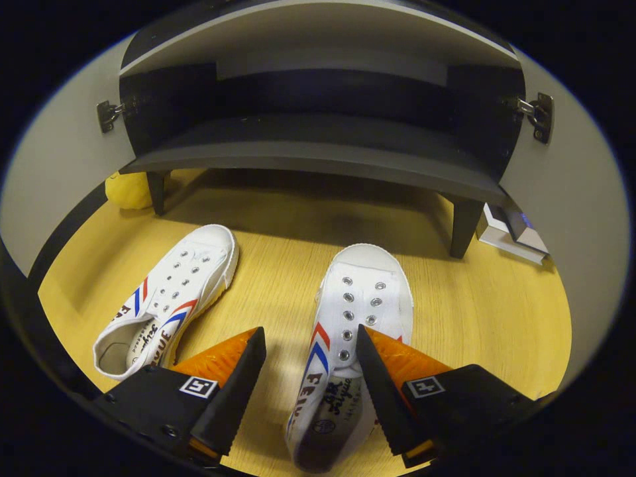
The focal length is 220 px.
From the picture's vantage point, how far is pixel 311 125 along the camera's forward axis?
0.840 feet

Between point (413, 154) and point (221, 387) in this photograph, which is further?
point (413, 154)

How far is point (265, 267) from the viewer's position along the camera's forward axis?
229mm

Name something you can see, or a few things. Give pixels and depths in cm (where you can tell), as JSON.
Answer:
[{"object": "shoe cabinet", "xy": [311, 156], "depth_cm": 17.2}, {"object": "small white box", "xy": [512, 228]}, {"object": "yellow soft toy", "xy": [128, 189]}]

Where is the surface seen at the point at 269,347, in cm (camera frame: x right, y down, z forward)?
(-4.4, 11.3, 16.6)

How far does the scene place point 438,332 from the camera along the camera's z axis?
0.170 meters

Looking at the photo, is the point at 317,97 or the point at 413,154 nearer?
the point at 413,154

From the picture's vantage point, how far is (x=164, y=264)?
0.183 m

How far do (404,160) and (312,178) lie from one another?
20.2 cm

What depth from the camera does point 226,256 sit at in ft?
0.660

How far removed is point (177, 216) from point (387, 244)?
317mm

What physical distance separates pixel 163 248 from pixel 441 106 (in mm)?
550

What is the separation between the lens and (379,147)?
200 millimetres

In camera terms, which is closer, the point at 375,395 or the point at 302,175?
the point at 375,395

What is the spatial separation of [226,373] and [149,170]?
0.265 m

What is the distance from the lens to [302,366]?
0.155 meters

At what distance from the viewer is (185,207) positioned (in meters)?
0.301

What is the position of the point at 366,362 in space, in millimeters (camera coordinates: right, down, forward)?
(31, 88, 109)
